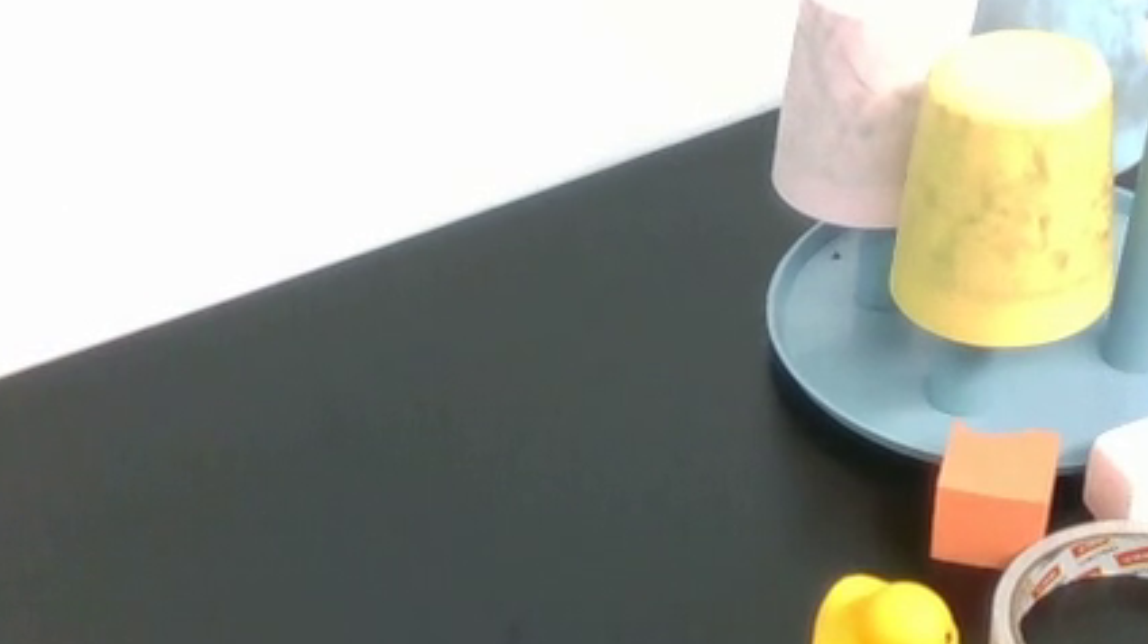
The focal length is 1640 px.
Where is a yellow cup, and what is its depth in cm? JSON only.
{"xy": [1005, 201], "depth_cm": 58.2}
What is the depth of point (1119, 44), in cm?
64.0
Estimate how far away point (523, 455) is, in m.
0.681
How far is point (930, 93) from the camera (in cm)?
59.2
